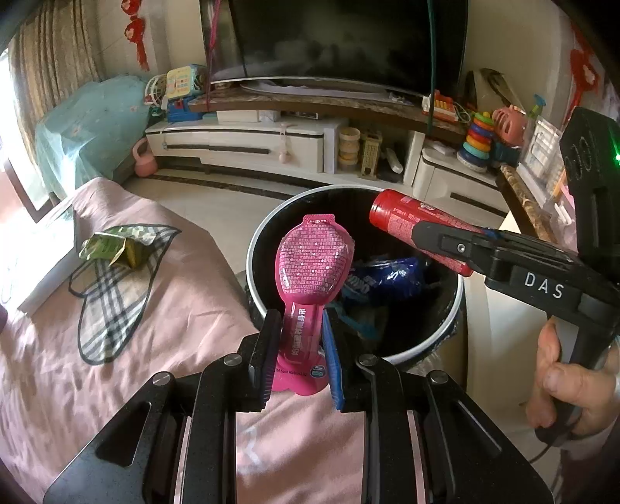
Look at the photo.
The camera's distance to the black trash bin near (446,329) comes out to 15.4 cm.
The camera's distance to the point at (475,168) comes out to 68.8 cm.
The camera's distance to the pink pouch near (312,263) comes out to 12.6 cm.
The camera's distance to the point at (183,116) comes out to 107.5 cm.
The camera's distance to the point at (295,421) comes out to 13.7 cm.
